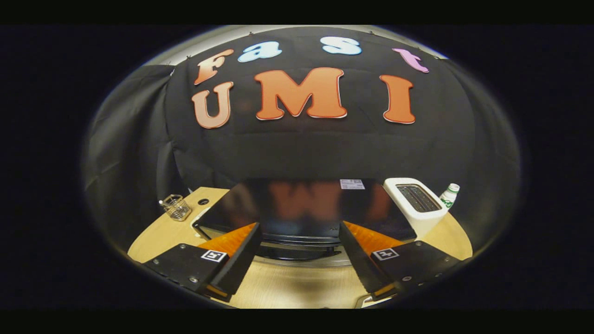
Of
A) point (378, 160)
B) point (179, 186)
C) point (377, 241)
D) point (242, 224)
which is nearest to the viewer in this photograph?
point (377, 241)

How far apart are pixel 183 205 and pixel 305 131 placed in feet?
2.126

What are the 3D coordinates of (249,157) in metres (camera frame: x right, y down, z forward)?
(-0.228, -0.082, 0.647)

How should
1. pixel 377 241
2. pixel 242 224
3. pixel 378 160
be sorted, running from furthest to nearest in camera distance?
1. pixel 378 160
2. pixel 242 224
3. pixel 377 241

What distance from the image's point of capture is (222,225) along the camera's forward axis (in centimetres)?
20.1

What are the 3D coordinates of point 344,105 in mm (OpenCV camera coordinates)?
(150, -268, 463)

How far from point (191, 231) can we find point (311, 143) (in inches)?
23.22

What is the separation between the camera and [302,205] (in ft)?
0.840

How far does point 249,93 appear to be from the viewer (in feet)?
1.644

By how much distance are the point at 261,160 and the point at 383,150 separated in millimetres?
499

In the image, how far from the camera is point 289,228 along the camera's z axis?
0.198 metres

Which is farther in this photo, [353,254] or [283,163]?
[283,163]

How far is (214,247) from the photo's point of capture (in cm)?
8.8

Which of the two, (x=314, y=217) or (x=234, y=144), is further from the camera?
(x=234, y=144)

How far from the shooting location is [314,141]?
1.775 feet

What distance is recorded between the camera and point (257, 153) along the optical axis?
2.050ft

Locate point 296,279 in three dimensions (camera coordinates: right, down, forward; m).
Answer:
(-0.009, 0.266, 0.253)

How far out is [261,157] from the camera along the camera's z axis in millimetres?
630

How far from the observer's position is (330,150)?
54.4 centimetres

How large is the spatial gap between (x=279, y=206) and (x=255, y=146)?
435mm

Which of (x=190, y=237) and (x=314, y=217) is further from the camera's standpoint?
(x=190, y=237)

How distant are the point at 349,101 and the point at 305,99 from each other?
0.506 feet

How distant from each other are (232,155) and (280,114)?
1.087 feet
